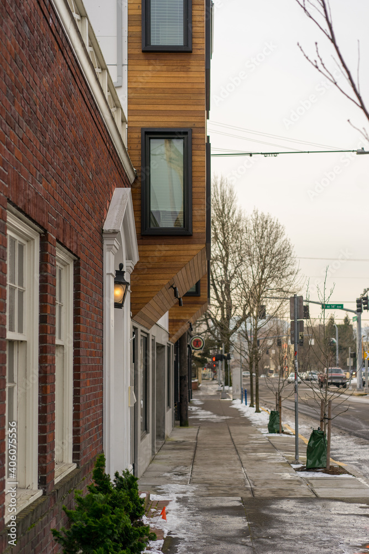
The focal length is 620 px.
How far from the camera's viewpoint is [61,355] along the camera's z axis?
5.49 m

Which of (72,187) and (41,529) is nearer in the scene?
(41,529)

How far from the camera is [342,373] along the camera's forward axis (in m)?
53.2

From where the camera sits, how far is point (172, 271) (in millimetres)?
9781

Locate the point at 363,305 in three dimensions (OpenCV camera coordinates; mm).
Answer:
(11795, 1875, 40594)

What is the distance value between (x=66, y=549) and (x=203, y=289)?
14.1m

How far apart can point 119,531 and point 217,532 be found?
3283 millimetres

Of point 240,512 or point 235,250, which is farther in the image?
point 235,250

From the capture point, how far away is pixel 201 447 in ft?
48.8

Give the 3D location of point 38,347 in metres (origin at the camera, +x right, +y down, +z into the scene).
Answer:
(-1.05, 0.50, 4.41)

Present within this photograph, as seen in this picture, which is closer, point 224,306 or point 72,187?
point 72,187

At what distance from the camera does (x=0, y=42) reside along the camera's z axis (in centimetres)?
350

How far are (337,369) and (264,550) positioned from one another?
1956 inches

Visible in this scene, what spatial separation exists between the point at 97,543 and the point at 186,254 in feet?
20.6

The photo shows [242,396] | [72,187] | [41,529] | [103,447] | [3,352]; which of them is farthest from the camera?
[242,396]

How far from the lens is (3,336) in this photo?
136 inches

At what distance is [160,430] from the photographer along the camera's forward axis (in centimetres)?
1605

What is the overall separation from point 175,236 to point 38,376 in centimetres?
566

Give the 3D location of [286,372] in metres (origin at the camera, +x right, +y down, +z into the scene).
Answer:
(3.37, 3.12, 20.30)

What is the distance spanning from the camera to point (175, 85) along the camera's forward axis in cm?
1005

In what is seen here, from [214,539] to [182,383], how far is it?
46.9 ft

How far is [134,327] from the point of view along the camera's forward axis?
1069 centimetres

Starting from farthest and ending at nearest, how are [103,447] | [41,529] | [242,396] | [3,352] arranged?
[242,396] > [103,447] > [41,529] > [3,352]
